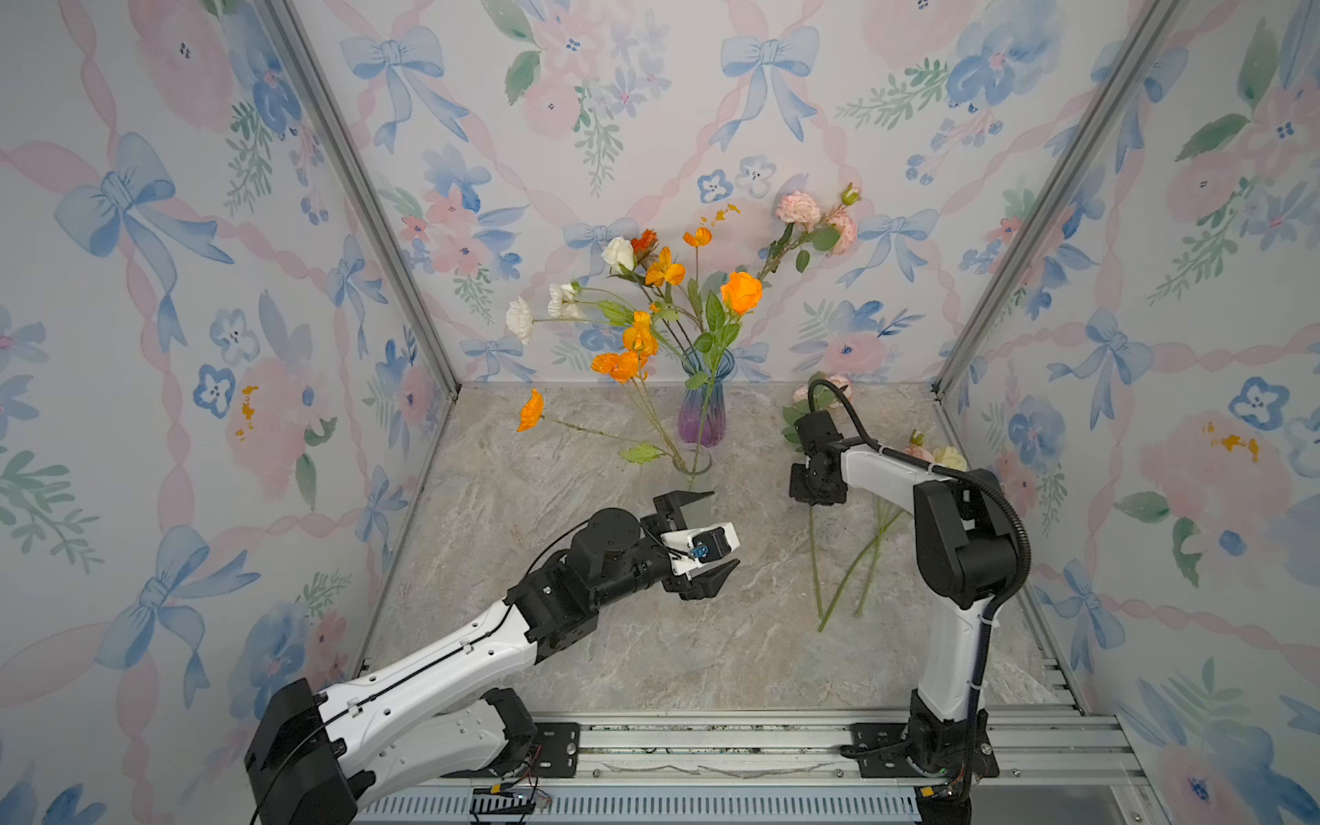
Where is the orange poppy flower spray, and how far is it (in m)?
(662, 273), 0.875 m
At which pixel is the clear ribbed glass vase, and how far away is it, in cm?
(693, 459), 87.7 cm
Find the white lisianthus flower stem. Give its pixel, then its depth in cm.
(567, 300), 81.4 cm
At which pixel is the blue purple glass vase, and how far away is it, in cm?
(702, 414), 106.6 cm
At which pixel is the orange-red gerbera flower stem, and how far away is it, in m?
(642, 246), 0.877 m
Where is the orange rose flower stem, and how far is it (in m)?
(742, 291), 0.780 m
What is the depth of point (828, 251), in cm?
93.5
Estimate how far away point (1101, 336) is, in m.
0.82
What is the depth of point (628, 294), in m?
0.91
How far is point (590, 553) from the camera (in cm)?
51.5
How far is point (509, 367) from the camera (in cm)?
122.7
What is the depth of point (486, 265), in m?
1.03
